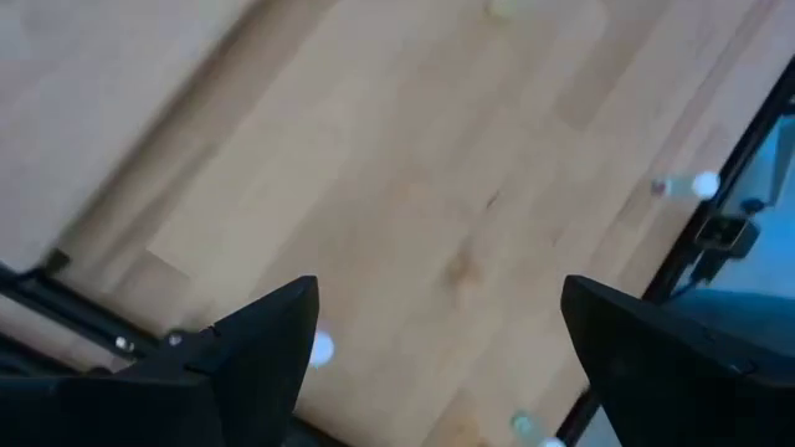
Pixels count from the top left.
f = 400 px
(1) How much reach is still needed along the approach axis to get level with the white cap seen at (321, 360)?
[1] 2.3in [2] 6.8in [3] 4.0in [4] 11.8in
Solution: 2
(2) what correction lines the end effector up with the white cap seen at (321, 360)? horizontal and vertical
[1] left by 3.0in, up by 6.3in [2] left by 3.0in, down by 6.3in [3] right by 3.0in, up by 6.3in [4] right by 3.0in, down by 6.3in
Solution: 2
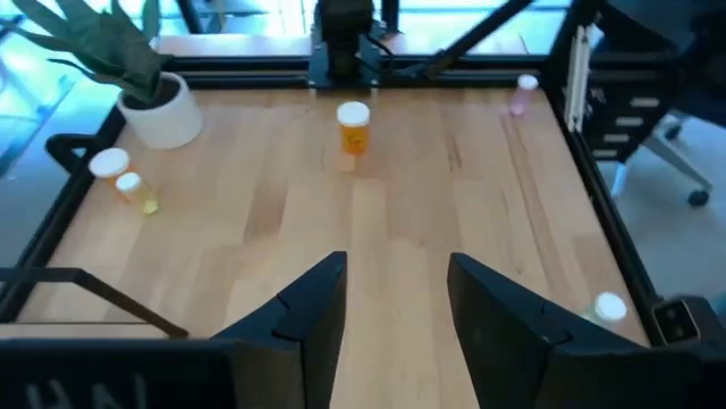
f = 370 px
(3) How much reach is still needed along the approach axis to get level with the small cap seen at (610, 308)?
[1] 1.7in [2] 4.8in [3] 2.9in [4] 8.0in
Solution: 4
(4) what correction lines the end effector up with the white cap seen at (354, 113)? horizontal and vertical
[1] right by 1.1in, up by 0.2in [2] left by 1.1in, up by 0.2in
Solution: 2
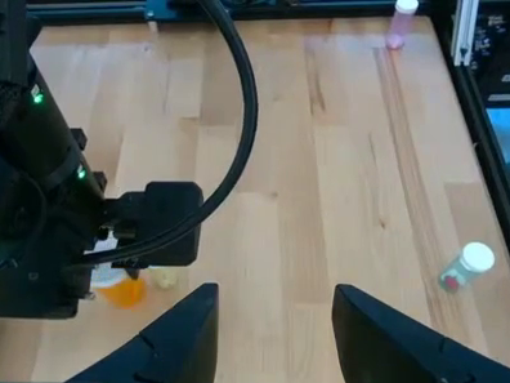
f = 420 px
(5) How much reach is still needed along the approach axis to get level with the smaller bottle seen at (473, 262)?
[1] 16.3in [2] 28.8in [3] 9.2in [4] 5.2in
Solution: 3
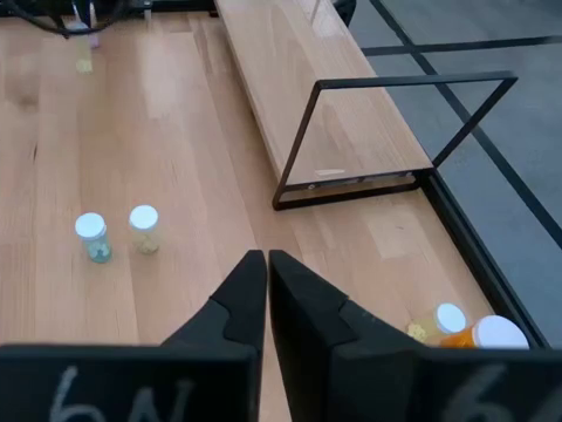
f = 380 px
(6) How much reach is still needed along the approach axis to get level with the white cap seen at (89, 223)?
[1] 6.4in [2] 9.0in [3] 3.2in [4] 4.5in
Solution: 2
